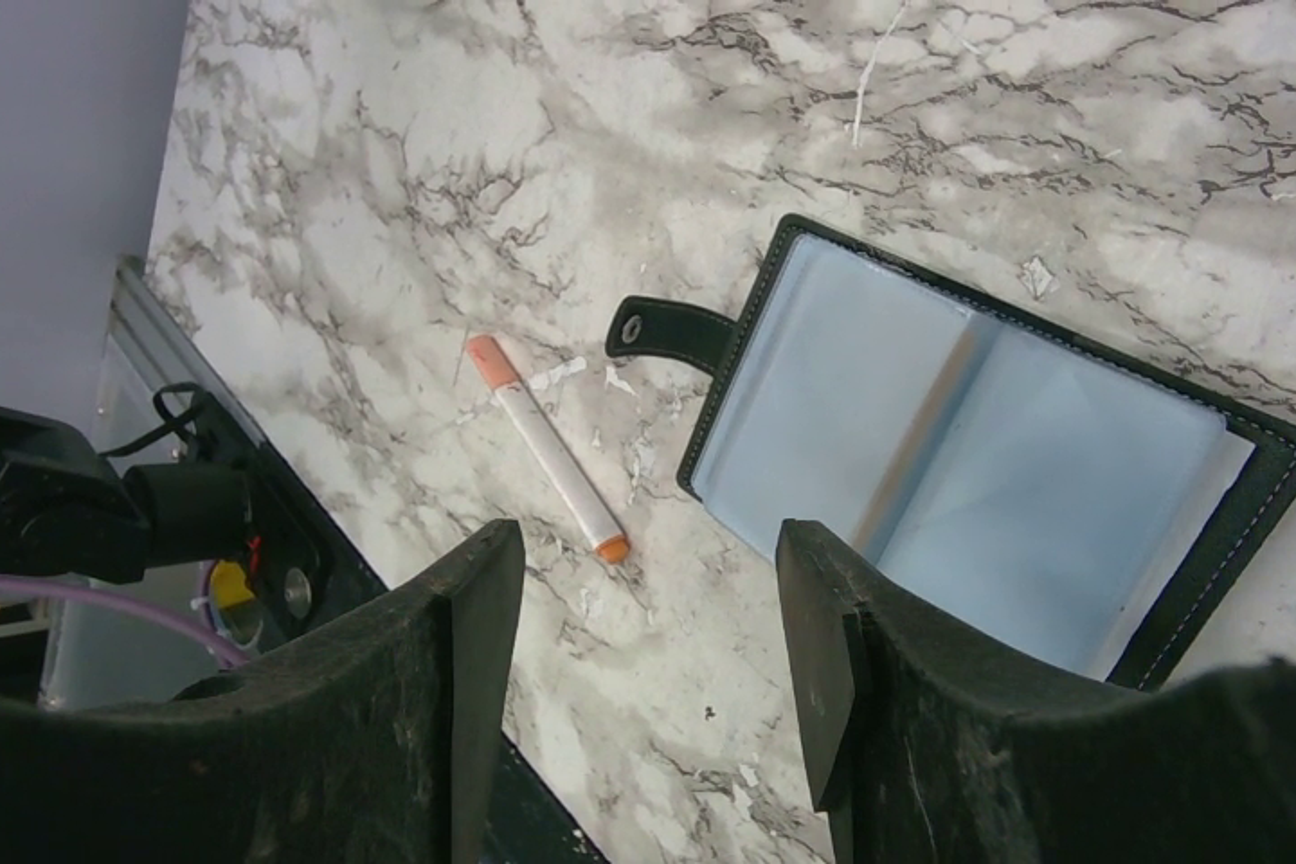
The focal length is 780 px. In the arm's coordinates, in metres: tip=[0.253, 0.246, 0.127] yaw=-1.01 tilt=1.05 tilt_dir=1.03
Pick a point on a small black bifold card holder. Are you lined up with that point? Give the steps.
Small black bifold card holder: pixel (1050, 485)
Where the gripper would land if lowered vertically: (873, 501)
Offset right in the image: about 0.049 m
Offset up in the image: about 0.006 m
Image right, in the arm's axes = (cos(yaw), sin(yaw)) = (cos(-1.01), sin(-1.01)) = (0.532, -0.847)
Image up, in the arm's axes = (-sin(yaw), cos(yaw)) = (0.847, 0.532)
Move = offset right * image right + offset up * image up = 0.049 * (0.532, -0.847) + 0.006 * (0.847, 0.532) = (0.031, -0.038) m
Goal = tip + move = (0.253, 0.246) + (0.031, -0.038) = (0.284, 0.208) m
Distance to move = sqrt(0.031^2 + (-0.038)^2) = 0.049 m
Lined up (within 0.02 m)? 0.049 >= 0.02, so no
